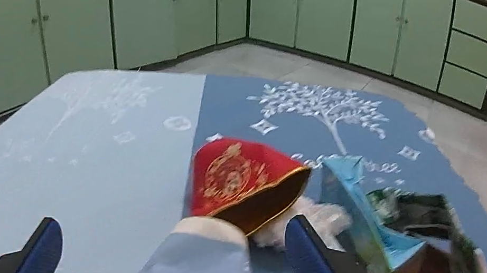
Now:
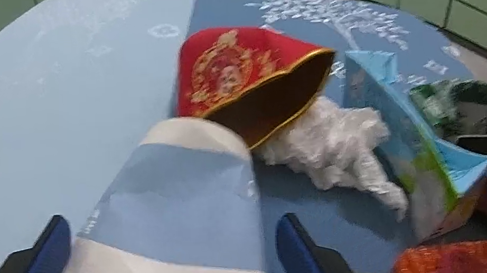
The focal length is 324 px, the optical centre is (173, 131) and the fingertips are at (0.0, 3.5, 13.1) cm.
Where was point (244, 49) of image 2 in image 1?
[245, 159]
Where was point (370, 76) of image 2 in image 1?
[339, 180]
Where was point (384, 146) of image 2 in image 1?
[349, 230]
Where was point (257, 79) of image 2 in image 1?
[253, 185]
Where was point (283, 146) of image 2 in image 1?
[270, 234]
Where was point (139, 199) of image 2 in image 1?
[172, 269]
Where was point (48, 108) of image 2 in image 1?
[81, 189]
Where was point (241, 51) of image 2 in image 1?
[243, 161]
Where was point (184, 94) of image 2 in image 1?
[198, 189]
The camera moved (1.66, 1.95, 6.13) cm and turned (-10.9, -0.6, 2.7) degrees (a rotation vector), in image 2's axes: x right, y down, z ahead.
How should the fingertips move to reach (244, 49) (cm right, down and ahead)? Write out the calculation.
In image 1: (245, 159)
Lens distortion: too large to triangulate
Depth ≈ 17.0 cm
Right of the camera ≈ 3.9 cm
Down from the camera ≈ -4.5 cm
From the fingertips = (right, down, depth) − fingertips = (3.9, -4.5, 17.0) − (0.0, 3.5, 13.1) = (3.9, -8.0, 3.9) cm
Would the fingertips close on that exact spot? no
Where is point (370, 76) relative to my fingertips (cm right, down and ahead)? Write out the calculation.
In image 1: (339, 180)
Lens distortion: too large to triangulate
Depth ≈ 15.7 cm
Right of the camera ≈ 11.1 cm
Down from the camera ≈ -3.1 cm
From the fingertips = (right, down, depth) − fingertips = (11.1, -3.1, 15.7) − (0.0, 3.5, 13.1) = (11.1, -6.6, 2.6) cm
Would the fingertips close on that exact spot? no
